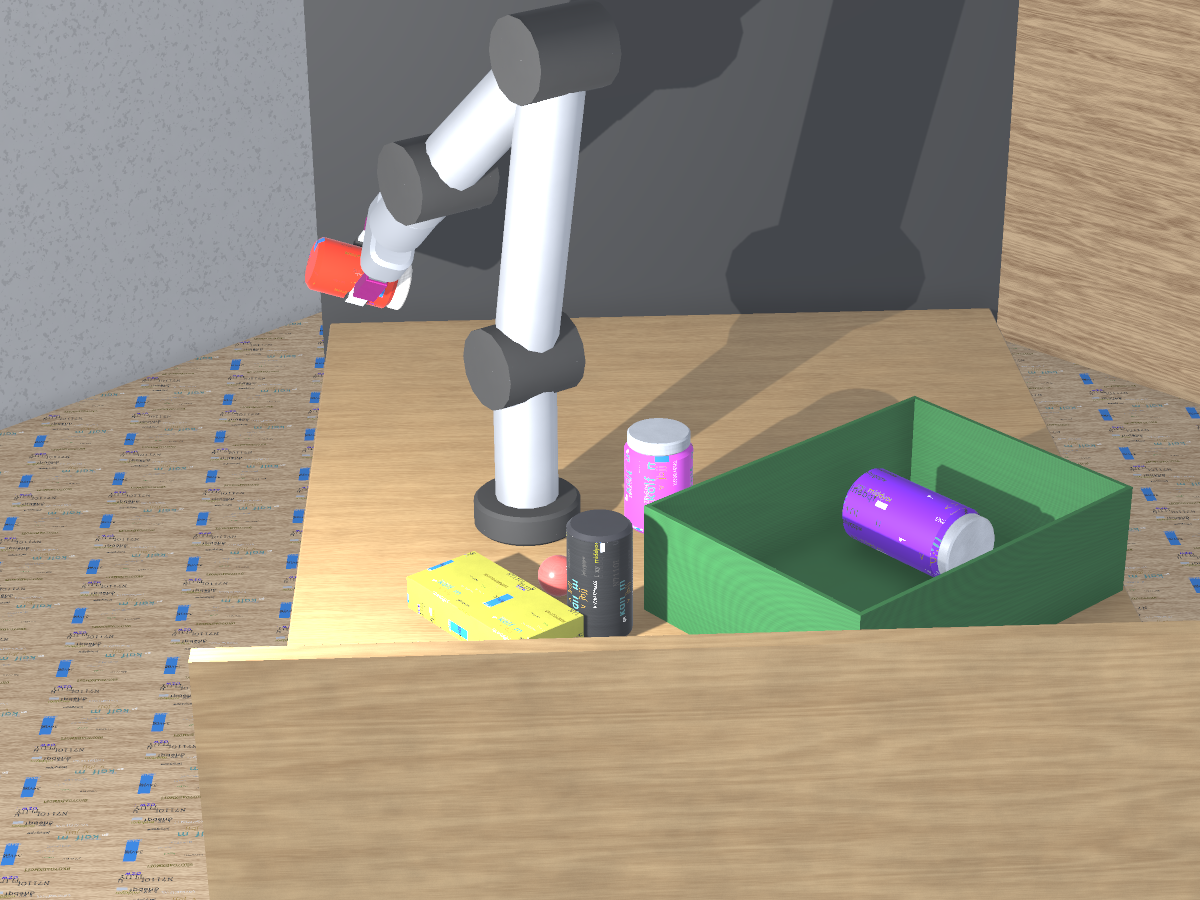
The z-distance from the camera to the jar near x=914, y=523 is 2.58 m.
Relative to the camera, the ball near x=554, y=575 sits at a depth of 2.56 m.
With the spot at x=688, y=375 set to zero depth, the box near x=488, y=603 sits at -0.59 m.
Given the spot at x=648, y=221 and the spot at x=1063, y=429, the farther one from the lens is the spot at x=1063, y=429.
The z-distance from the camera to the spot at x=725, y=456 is 2.88 m.
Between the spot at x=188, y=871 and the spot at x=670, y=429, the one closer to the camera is the spot at x=670, y=429.
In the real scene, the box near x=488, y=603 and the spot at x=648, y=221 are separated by 0.85 m, point to point.
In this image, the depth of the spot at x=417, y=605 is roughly 2.55 m.
